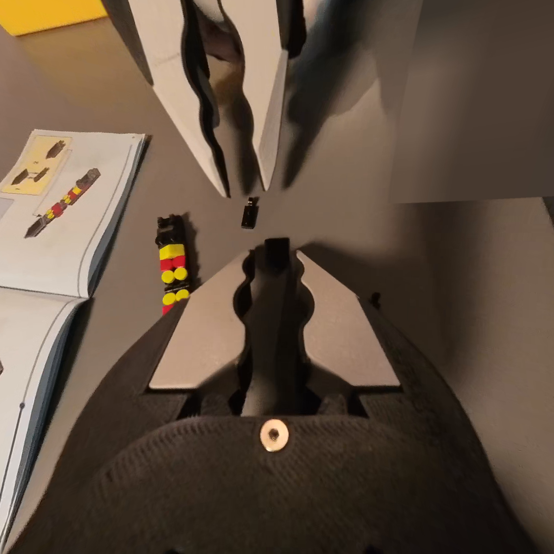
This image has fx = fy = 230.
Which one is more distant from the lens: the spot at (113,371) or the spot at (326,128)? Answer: The spot at (326,128).
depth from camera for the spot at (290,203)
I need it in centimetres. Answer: Approximately 16.7 centimeters.
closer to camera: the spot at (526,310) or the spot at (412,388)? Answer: The spot at (412,388).
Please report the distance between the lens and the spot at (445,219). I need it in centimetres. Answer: Approximately 15.7 centimeters.
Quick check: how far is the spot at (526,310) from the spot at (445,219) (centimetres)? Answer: Approximately 7.1 centimeters.
